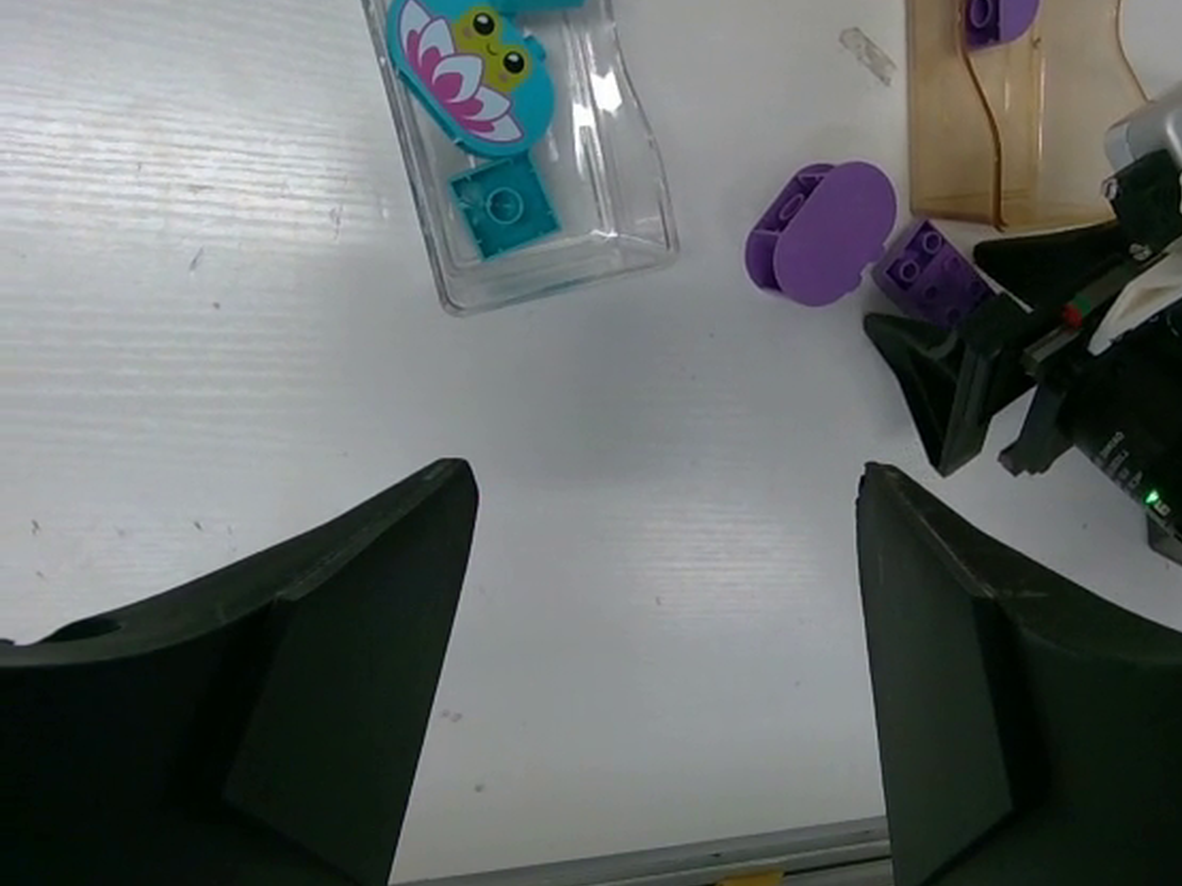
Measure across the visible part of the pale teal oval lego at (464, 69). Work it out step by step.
True size ≈ 4.0 cm
Edges: (426, 107), (512, 24)
Size in the image = √((512 - 426)² + (107 - 24)²) = 120 px
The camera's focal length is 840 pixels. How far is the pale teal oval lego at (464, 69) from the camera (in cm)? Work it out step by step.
Distance = focal length · true size / size in the image = 840 · 4.0 / 120 = 28.0 cm
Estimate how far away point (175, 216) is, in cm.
28.9
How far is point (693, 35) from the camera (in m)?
0.331
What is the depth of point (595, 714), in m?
0.384
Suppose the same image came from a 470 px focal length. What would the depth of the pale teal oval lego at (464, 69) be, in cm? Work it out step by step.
Distance = focal length · true size / size in the image = 470 · 4.0 / 120 = 15.7 cm
